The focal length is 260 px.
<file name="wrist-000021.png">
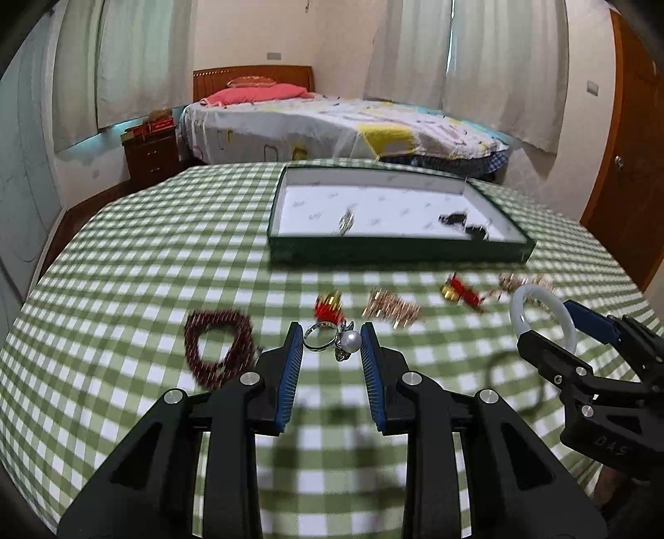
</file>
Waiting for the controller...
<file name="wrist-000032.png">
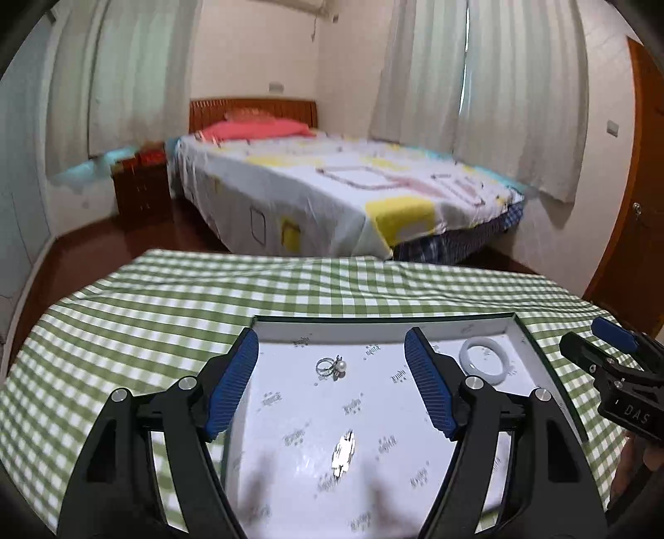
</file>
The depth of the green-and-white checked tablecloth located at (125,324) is 24.4cm.
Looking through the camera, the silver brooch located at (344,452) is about 16.5cm away.
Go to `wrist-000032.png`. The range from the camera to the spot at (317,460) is 15.8cm.
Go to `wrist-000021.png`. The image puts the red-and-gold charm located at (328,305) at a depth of 20.1cm.
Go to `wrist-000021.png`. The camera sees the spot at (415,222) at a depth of 32.9cm.
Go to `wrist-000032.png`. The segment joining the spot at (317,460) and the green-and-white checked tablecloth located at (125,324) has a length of 28.2cm.
